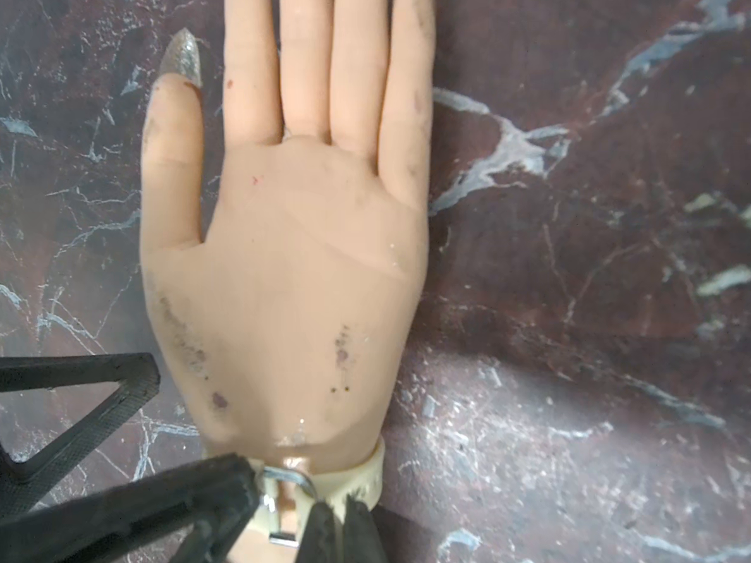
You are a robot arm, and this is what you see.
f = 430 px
Is it a move to the right to line the TCP up with the buckle at (288, 479)?
Answer:
No
how much do we shift the wrist sideways to center the fingers on the watch at (361, 476)
(in cm)
Answer:
With respect to the gripper tips, the lateral displacement of the watch at (361, 476) is 0.7 cm right.
Please report the distance between the lens and the buckle at (288, 479). (in cm)
Answer:
In this image, the depth of the buckle at (288, 479) is roughly 11.5 cm.
